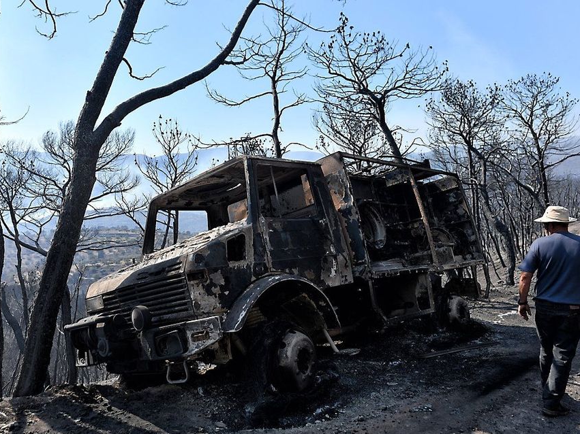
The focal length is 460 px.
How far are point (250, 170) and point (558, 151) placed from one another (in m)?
17.1

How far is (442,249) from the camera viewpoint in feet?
27.2

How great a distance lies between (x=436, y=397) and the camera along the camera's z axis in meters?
4.74

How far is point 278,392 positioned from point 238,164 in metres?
2.59

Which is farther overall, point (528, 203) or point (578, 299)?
point (528, 203)

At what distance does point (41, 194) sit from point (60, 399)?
14486mm

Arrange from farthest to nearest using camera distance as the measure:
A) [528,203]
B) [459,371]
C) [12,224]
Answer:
[528,203] → [12,224] → [459,371]

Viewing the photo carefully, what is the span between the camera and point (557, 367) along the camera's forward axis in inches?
156

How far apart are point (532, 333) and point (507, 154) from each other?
41.3 ft

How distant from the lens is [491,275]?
28210 mm

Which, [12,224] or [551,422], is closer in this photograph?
[551,422]

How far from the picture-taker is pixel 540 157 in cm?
1737

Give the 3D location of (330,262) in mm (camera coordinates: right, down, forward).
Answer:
(500, 565, 5718)

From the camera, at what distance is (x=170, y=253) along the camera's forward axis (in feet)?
16.1

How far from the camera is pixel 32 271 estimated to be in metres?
33.0

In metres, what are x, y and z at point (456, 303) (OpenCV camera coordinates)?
(2.85, 1.49, 7.88)

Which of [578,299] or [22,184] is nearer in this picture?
[578,299]

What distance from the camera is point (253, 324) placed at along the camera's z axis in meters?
4.85

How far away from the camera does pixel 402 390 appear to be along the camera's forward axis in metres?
5.06

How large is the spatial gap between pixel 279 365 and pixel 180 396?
4.01 feet

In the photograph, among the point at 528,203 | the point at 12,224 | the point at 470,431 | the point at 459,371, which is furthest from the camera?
the point at 528,203

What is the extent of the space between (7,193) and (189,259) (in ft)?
55.1

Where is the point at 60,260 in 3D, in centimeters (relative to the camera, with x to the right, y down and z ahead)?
(-295, 56, 586)
